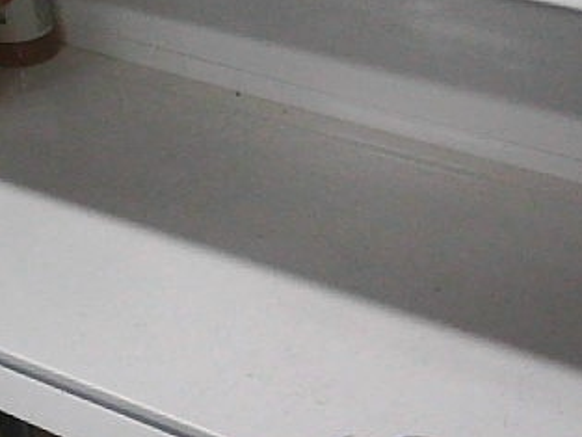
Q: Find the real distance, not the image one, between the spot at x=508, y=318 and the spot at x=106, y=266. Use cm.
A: 25.4
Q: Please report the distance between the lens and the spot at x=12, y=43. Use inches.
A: 31.9
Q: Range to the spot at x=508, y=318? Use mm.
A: 546
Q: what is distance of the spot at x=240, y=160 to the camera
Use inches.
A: 27.7
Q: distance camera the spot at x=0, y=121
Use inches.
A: 29.7
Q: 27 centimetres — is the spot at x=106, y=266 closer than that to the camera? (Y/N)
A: N
